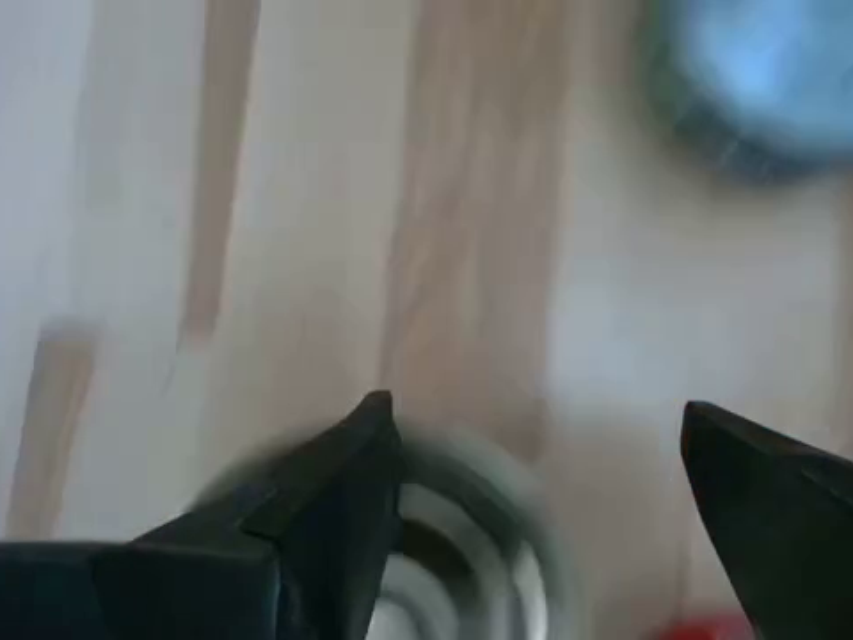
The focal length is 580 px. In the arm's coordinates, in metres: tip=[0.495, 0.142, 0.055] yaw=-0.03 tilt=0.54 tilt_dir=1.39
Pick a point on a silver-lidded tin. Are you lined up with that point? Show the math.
Silver-lidded tin: pixel (798, 86)
Spot straight below the gripper: (519, 423)
Gap right in the picture: about 0.067 m
Gap up in the picture: about 0.083 m
Picture right, in the arm's axes = (cos(yaw), sin(yaw)) = (cos(-0.03), sin(-0.03)) = (1.000, -0.030)
Picture up, in the arm's axes = (-sin(yaw), cos(yaw)) = (0.030, 1.000)
Move = gap right * picture right + gap up * picture up = 0.067 * (1.000, -0.030) + 0.083 * (0.030, 1.000) = (0.069, 0.081) m
New position = tip + move = (0.495, 0.142) + (0.069, 0.081) = (0.564, 0.223) m
Length of the move = sqrt(0.069^2 + 0.081^2) = 0.106 m
Lined up (within 0.02 m)? 0.106 >= 0.02, so no
